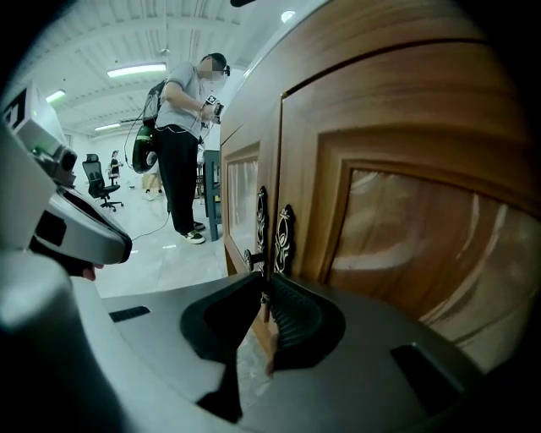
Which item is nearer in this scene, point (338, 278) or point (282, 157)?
point (338, 278)

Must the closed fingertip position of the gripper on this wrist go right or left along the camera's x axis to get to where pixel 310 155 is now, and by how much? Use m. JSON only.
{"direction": "right", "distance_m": 0.032}

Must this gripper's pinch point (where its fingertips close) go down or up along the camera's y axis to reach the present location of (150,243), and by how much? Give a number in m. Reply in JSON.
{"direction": "down", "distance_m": 0.236}

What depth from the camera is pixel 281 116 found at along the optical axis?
0.316ft

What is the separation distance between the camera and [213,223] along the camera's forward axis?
1055 mm

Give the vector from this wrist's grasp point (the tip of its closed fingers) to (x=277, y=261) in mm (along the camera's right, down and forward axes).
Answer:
(15, -10, 1)

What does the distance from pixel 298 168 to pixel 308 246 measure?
0.06 m

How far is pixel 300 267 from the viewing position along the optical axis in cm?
9.7

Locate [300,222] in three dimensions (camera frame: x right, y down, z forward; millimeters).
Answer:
(25, 8, 99)

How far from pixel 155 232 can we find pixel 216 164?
1.00 metres

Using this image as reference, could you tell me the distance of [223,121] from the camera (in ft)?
0.84

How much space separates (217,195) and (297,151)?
1005 mm

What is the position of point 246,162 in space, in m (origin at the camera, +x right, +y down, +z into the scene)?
(-0.032, -0.072, 0.176)

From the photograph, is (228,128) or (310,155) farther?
(228,128)

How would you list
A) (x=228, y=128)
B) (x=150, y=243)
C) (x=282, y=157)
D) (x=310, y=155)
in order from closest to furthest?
(x=310, y=155) → (x=282, y=157) → (x=228, y=128) → (x=150, y=243)

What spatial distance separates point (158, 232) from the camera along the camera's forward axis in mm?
1109

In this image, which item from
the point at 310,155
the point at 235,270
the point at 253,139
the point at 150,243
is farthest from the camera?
the point at 150,243

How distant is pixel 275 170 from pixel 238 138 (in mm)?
107

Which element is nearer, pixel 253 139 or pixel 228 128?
pixel 253 139

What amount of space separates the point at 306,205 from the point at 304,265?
0.05 metres

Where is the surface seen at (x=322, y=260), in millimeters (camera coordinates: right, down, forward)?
(39, 34, 85)

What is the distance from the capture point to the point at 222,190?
326 mm

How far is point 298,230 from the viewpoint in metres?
0.10

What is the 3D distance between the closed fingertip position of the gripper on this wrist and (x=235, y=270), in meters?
0.36

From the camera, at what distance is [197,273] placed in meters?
0.71

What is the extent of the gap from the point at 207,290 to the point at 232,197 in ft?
0.72

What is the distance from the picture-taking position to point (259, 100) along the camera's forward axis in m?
0.12
